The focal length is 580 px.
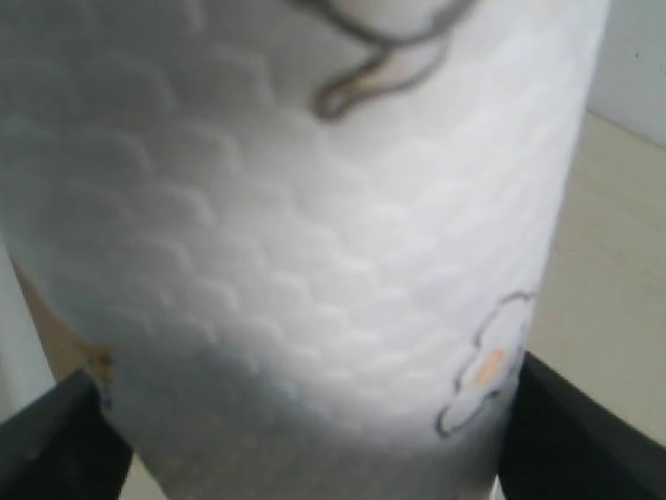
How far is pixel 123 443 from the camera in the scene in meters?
0.08

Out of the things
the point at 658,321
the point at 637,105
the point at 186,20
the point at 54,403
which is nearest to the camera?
the point at 186,20

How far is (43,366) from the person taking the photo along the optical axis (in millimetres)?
289

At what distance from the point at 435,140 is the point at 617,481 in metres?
0.05

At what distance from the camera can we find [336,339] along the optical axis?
0.07 m

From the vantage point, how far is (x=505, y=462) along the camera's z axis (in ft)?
0.26

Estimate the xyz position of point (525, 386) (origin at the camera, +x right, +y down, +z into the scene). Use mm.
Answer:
(30, 22, 94)

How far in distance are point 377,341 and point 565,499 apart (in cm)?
2.9

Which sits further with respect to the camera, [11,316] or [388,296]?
[11,316]

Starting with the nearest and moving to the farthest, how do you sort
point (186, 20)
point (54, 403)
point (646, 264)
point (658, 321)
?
point (186, 20)
point (54, 403)
point (658, 321)
point (646, 264)

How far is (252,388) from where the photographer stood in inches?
2.72

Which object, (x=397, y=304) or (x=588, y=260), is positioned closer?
(x=397, y=304)

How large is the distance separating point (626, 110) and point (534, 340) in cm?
17.9

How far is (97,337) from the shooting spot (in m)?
0.07

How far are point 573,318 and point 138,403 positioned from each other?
241 millimetres

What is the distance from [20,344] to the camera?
0.30m

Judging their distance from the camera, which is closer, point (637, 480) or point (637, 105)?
point (637, 480)

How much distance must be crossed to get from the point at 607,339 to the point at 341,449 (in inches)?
8.75

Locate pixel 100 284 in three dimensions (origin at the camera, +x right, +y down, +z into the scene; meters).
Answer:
(-0.025, 0.004, 0.061)

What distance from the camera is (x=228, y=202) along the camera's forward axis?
2.10 inches

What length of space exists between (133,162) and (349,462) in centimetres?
5.1

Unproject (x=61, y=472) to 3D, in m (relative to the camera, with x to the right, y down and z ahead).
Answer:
(-0.033, 0.027, 0.072)

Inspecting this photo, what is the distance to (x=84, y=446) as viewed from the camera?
79mm
